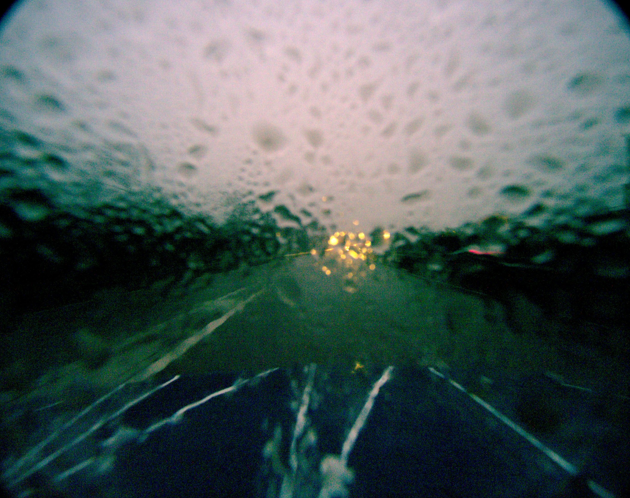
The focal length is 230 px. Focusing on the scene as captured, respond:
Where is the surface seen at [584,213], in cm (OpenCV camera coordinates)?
(2604, -343, 2226)

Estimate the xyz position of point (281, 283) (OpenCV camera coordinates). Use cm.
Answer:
(-164, 167, 1127)

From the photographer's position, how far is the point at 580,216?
22.9 m

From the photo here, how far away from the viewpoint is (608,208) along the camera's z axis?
21.4m

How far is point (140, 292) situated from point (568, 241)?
39.0 metres

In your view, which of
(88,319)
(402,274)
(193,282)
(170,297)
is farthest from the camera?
(402,274)

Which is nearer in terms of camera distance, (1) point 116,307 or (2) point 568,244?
(1) point 116,307

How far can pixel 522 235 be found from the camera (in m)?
31.5

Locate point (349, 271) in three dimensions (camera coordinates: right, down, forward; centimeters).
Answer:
(240, 156, 1578)

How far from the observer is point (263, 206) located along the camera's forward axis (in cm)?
7154

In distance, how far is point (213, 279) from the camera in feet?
46.5

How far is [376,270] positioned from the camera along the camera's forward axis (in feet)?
54.4

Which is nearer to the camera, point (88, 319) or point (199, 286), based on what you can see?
point (88, 319)

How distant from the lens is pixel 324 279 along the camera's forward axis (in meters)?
12.0

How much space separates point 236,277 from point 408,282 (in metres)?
9.98

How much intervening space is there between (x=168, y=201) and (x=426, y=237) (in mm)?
53204

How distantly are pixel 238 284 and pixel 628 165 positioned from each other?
272ft

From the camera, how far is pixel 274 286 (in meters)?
10.5

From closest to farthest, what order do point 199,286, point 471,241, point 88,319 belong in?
1. point 88,319
2. point 199,286
3. point 471,241

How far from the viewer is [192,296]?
340 inches

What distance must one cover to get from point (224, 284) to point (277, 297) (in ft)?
16.3

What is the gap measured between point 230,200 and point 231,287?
50.9 m

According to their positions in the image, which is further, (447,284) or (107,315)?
(447,284)
